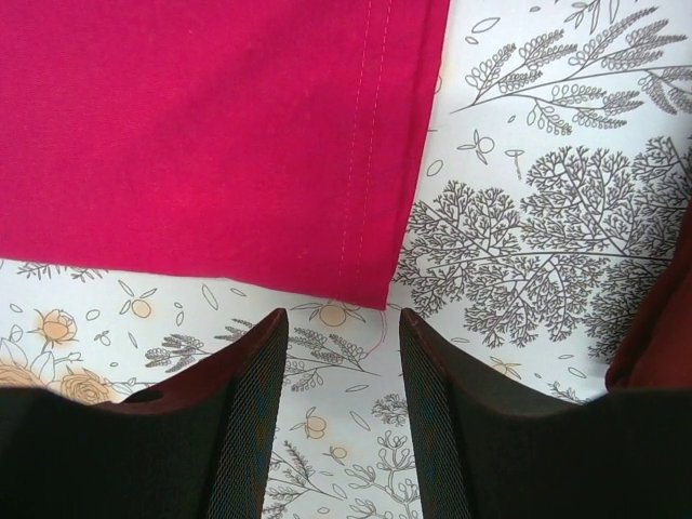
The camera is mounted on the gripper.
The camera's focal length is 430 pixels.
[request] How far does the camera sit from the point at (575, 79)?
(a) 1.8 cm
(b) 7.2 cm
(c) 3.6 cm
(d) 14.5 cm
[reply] (d) 14.5 cm
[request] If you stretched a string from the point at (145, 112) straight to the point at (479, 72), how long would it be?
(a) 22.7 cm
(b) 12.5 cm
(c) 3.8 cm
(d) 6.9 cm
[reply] (b) 12.5 cm
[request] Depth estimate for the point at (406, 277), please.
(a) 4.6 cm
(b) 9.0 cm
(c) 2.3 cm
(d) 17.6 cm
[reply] (d) 17.6 cm
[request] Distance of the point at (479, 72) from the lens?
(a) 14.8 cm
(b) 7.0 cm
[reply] (a) 14.8 cm
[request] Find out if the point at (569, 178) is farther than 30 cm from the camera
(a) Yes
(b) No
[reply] (b) No
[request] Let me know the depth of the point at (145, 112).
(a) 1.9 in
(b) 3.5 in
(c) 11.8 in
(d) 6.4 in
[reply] (d) 6.4 in
